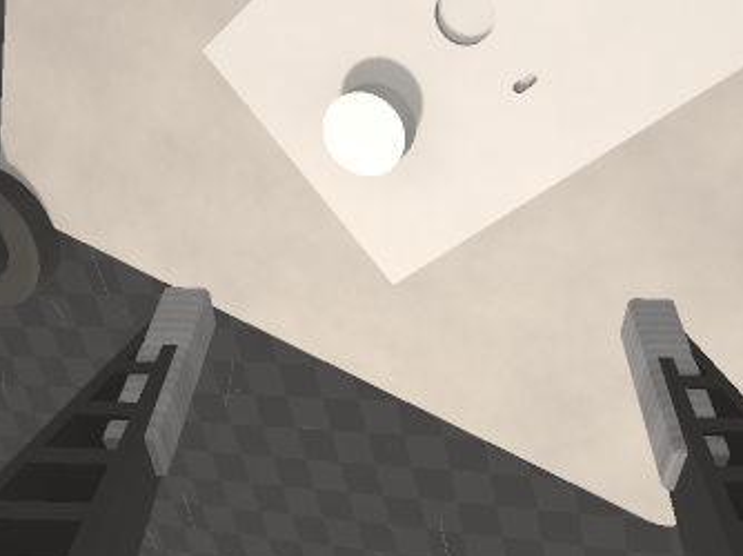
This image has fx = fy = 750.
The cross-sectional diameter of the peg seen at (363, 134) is 31 millimetres.
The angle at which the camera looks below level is 54°.
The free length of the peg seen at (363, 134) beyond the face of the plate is 13 millimetres.
